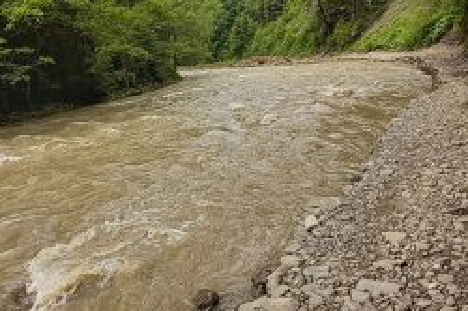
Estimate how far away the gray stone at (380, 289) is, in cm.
371.5
